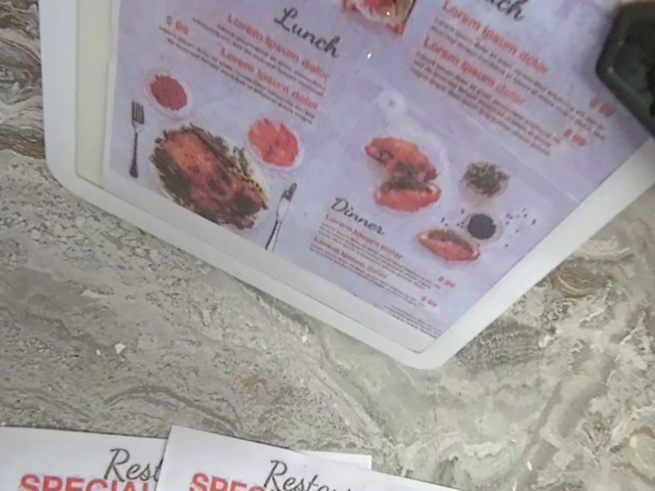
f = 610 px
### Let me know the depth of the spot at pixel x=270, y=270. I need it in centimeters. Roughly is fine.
roughly 24 cm

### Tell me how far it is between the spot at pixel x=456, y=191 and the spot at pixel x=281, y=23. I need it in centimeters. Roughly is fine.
roughly 6 cm

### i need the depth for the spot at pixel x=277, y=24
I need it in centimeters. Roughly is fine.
roughly 17 cm

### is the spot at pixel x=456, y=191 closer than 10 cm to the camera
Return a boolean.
false

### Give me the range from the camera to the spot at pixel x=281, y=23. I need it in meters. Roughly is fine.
roughly 0.17 m

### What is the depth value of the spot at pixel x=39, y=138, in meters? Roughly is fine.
roughly 0.25 m

